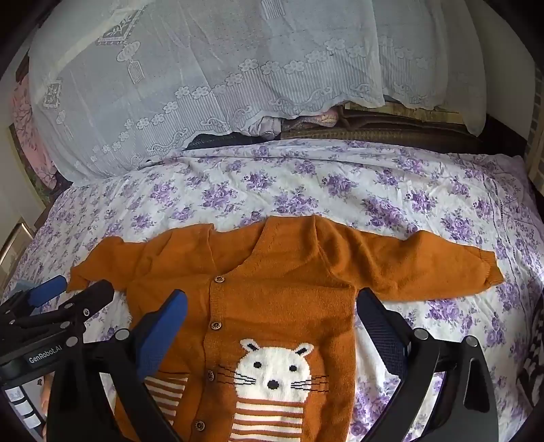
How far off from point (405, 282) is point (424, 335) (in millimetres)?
182

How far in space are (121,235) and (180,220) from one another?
149mm

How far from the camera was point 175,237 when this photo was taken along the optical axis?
0.331m

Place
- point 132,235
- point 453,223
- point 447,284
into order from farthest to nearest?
point 132,235 → point 453,223 → point 447,284

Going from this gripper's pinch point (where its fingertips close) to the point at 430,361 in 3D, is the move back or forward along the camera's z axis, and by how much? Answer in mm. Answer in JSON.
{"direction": "back", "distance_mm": 82}

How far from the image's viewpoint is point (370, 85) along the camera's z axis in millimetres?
381

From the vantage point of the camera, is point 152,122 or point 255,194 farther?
point 152,122

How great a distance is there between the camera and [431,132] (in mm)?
440

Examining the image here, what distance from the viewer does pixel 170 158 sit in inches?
22.07

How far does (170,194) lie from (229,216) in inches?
7.24

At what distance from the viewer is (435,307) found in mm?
186

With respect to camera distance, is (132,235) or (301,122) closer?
(132,235)

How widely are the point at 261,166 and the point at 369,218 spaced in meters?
0.238

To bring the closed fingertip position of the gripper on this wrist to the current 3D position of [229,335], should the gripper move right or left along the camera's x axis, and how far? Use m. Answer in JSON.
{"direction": "left", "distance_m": 0.049}

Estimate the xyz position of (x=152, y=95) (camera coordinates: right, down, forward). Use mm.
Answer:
(-378, -427, 471)

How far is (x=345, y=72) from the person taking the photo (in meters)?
0.388

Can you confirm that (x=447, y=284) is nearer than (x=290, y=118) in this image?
Yes

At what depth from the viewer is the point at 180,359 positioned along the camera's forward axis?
188 mm

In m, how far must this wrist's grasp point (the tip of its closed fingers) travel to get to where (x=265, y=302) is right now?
0.105

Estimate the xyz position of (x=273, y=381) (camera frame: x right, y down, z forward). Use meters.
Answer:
(0.000, 0.141, 0.161)

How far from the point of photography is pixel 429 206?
0.293 meters

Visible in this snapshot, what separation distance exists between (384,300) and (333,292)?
0.211 feet

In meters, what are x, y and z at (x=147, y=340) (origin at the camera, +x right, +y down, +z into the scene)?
(-0.052, 0.045, 0.066)

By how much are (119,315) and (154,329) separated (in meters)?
0.274

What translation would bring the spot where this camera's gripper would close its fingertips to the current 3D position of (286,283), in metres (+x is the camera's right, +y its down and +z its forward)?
(0.013, 0.024, 0.111)

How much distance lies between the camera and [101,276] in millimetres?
270

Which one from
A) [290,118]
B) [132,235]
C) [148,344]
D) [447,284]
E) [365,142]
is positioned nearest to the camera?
[148,344]
